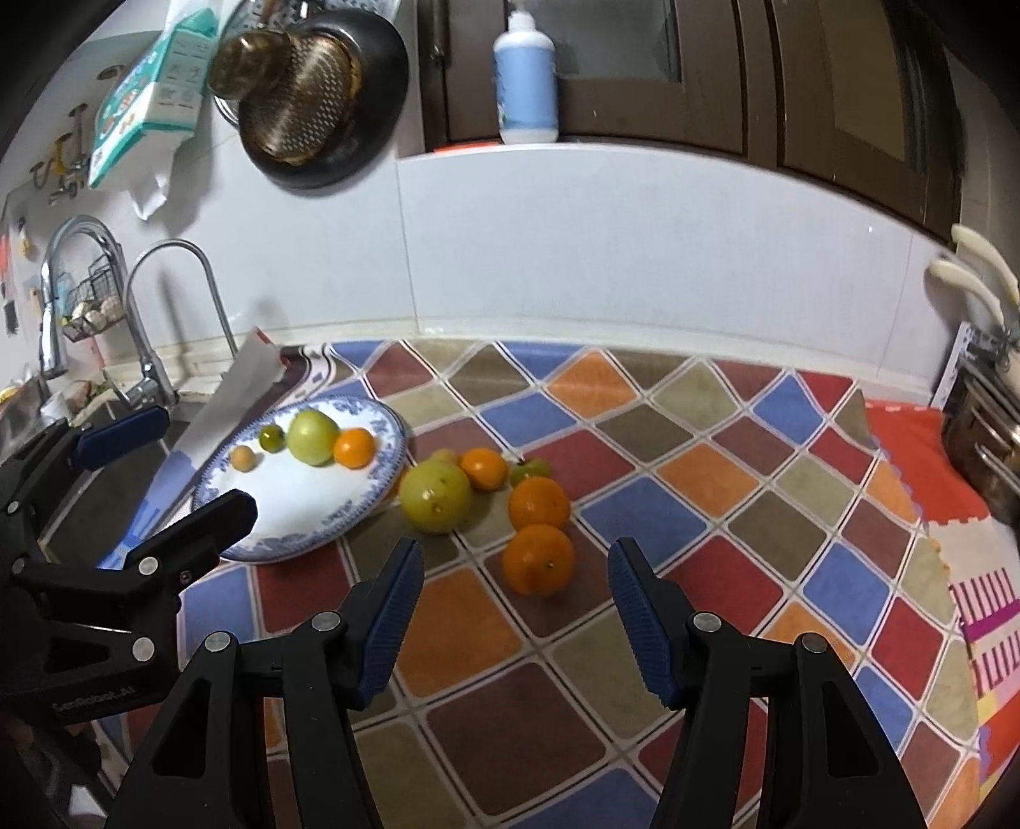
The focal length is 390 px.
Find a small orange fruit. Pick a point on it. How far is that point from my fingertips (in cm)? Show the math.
Where the fingertips would meet: at (518, 547), depth ~ 12.9 cm
Small orange fruit: at (486, 470), depth ~ 28.3 cm
Forward = object depth - fingertip depth = 28.3 - 12.9 = 15.4 cm
Right of the fingertips ~ -2.2 cm
Down from the fingertips ~ -1.3 cm
Distance = sqrt(forward**2 + right**2 + down**2) = sqrt(15.4**2 + (-2.2)**2 + (-1.3)**2) = 15.6 cm
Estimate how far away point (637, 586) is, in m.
0.09
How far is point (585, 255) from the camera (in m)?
0.36
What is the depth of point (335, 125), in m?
0.26
